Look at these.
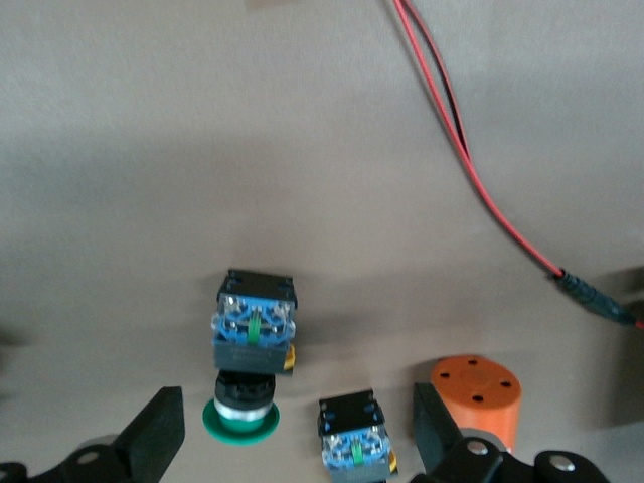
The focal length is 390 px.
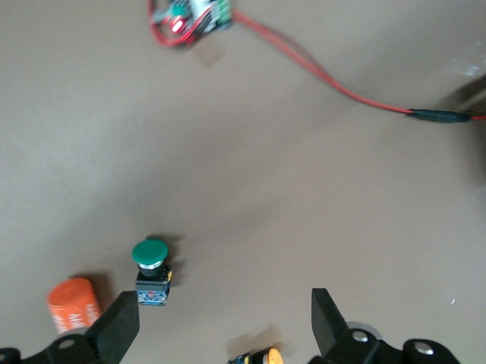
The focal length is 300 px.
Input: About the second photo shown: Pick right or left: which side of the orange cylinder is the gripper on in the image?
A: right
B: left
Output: A
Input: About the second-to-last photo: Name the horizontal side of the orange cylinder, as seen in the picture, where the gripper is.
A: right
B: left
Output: B
